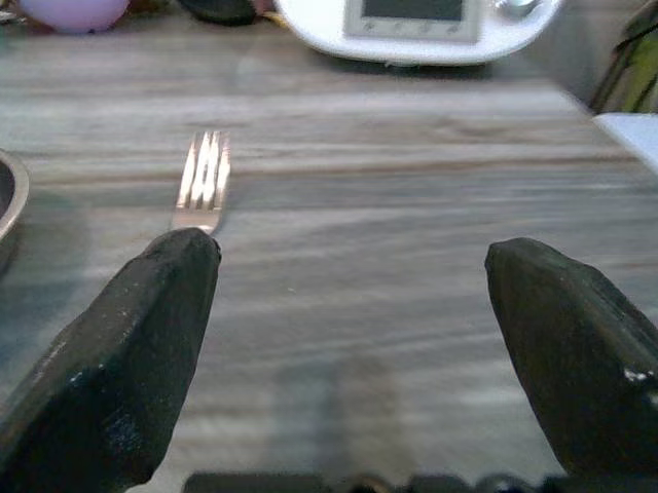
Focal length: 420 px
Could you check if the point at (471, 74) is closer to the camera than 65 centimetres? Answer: Yes.
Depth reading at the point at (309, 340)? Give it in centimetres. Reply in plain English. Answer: Its depth is about 14.2 centimetres.
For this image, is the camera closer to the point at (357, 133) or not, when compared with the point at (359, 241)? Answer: No.
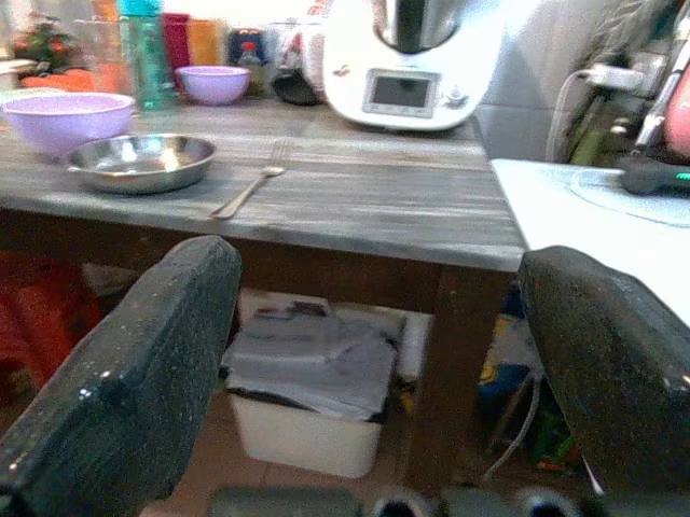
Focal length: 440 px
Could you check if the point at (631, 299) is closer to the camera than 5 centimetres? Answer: No.
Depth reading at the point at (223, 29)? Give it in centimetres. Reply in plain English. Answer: Its depth is about 90.0 centimetres.
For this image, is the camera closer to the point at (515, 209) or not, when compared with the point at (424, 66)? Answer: Yes.
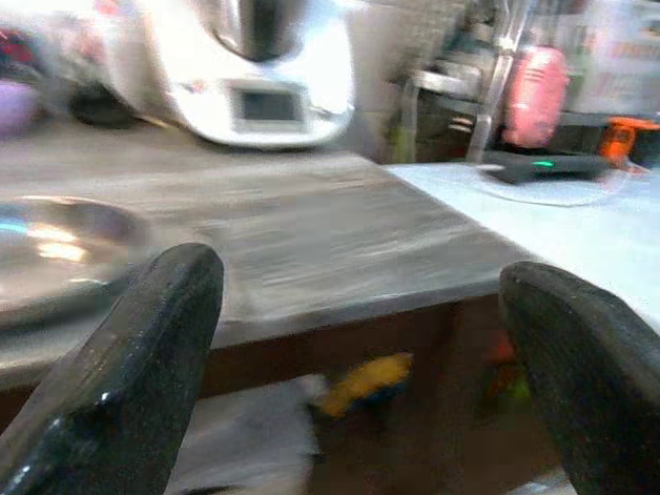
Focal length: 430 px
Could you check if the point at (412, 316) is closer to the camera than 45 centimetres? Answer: Yes.
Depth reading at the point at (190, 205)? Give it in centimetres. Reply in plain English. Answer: Its depth is about 41.4 centimetres.
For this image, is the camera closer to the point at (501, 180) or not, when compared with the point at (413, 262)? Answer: No.
